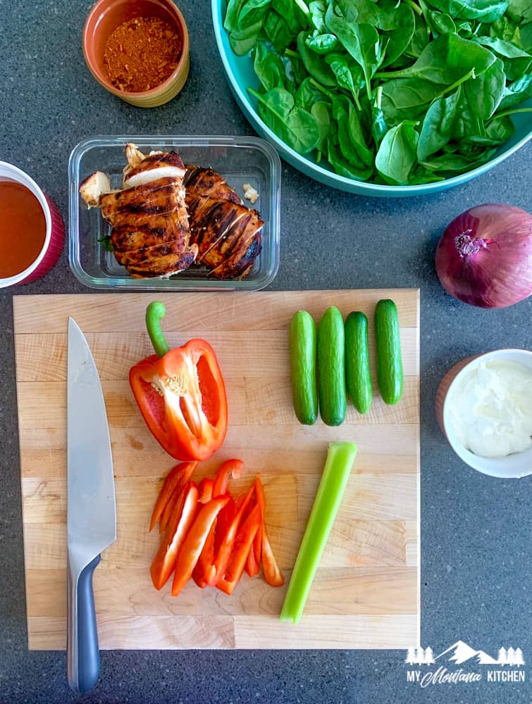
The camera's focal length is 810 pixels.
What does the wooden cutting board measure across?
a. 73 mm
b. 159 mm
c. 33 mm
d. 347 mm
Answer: d
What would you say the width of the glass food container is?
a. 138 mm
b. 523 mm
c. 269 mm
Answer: a
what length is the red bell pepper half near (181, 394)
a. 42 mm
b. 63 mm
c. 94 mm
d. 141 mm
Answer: d
